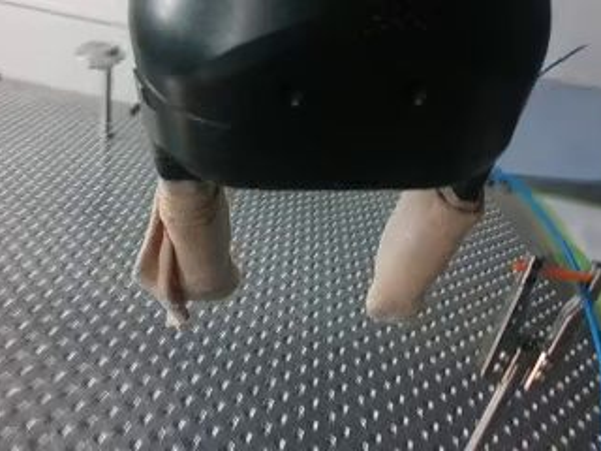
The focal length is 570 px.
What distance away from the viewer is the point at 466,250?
626mm

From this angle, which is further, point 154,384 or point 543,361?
point 154,384

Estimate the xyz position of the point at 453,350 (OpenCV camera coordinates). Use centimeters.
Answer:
(12.1, 9.9, 45.4)

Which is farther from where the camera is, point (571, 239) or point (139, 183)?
point (571, 239)

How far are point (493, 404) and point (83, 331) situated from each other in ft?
0.86

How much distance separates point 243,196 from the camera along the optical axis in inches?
25.03

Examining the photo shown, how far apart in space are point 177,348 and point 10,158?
349 millimetres

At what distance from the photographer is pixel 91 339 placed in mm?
376

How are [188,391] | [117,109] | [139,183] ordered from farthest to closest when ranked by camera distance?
[117,109] → [139,183] → [188,391]

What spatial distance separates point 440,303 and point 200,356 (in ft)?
0.77

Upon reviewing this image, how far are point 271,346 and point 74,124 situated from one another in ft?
1.54

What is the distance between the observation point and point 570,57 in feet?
4.69

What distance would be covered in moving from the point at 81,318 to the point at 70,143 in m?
0.34

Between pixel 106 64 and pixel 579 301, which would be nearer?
pixel 579 301

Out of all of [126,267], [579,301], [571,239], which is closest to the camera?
[579,301]

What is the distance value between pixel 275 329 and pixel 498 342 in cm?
21.2

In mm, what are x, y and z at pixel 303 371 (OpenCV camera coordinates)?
(2, 102, 396)

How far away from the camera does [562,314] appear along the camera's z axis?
247 millimetres

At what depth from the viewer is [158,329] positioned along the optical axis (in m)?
0.40

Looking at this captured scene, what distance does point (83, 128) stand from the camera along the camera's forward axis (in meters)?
0.73

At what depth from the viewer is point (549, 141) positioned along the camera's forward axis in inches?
38.97

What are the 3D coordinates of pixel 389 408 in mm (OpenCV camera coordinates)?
(60, 122, 381)

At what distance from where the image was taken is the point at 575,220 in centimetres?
79.1
